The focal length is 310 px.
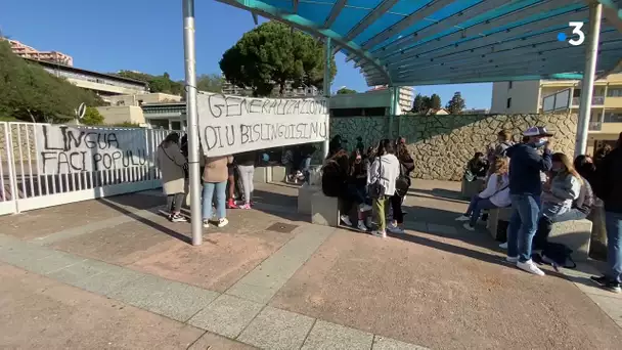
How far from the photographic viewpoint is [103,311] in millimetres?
2744

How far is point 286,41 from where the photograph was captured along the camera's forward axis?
20297mm

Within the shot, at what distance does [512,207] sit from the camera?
439cm

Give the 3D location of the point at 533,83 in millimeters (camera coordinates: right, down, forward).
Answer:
(23415, -9635, 32156)

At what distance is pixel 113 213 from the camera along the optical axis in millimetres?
5926

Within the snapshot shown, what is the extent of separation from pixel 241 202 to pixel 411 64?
6.94 meters

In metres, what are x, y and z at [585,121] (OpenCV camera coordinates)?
(4.42, -0.87, 4.92)

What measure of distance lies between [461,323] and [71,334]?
326 cm

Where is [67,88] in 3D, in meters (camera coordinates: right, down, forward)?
(-21.47, -7.61, 26.89)

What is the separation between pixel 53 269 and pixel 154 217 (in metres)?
2.18

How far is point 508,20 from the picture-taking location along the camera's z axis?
18.7 feet

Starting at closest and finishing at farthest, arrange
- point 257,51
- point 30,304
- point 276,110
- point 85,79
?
point 30,304 → point 276,110 → point 257,51 → point 85,79

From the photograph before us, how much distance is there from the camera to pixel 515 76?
10359 mm

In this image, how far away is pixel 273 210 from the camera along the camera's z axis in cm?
641

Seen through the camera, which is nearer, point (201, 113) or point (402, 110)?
point (201, 113)

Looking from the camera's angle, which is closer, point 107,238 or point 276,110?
point 107,238

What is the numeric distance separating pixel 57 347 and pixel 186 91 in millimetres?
2898

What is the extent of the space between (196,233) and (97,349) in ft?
6.76

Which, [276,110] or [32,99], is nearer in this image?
[276,110]

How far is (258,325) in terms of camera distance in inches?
102

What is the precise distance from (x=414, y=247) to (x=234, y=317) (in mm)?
2884

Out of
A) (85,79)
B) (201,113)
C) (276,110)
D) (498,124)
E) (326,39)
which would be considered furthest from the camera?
(85,79)

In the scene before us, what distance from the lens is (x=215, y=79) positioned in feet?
158
